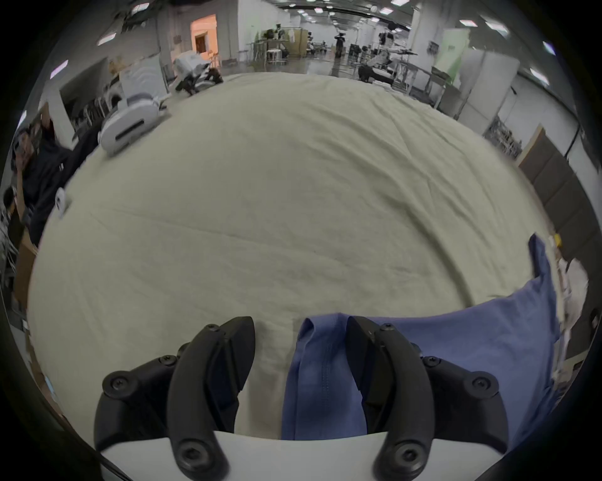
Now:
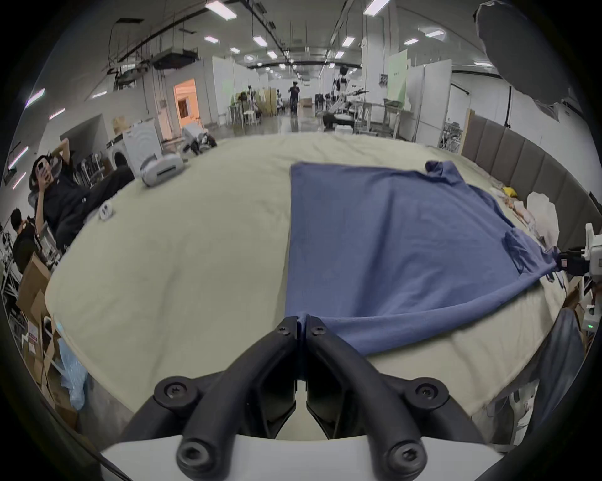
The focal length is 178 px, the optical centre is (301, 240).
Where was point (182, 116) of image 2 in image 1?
[199, 51]
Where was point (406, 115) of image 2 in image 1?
[453, 91]
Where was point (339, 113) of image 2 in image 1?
[378, 68]
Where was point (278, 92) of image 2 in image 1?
[310, 35]
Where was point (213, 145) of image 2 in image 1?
[218, 81]
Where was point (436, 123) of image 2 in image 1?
[486, 113]
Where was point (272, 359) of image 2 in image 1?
on the gripper
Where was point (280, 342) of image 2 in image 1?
on the gripper
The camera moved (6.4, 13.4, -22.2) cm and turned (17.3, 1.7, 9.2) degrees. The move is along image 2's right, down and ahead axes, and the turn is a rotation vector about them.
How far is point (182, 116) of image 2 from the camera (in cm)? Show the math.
Match in image 1: (199, 51)
Lens distortion: too large to triangulate
Estimated depth ≈ 465.5 cm
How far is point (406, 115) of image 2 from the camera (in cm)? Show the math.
Match in image 1: (453, 91)
Lens distortion: too large to triangulate
Estimated depth ≈ 277.6 cm
